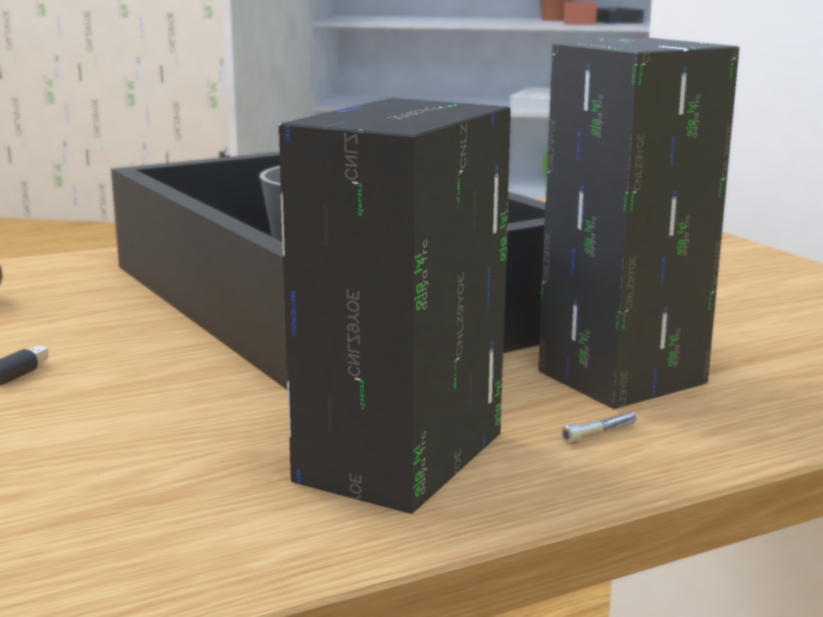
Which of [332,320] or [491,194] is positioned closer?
[332,320]

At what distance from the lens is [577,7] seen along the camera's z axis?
7.163ft

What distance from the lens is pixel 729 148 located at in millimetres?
566

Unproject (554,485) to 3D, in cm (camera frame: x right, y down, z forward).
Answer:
(6.4, 7.9, 49.2)

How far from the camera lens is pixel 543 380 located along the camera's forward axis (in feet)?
2.009

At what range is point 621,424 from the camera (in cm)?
54.6

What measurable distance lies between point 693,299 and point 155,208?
0.358 metres

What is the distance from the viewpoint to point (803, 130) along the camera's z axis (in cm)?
91.9

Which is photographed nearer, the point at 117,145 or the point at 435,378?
the point at 435,378

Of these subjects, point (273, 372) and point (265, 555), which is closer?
point (265, 555)

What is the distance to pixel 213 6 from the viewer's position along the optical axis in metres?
3.274

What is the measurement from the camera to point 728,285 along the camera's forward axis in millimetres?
785

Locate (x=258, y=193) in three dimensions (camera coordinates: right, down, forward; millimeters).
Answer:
(-119, -90, 855)

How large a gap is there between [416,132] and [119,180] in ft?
1.387

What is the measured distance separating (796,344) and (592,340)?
16.7 cm

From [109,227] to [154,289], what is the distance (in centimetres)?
283.4

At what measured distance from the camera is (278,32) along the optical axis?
2.101m
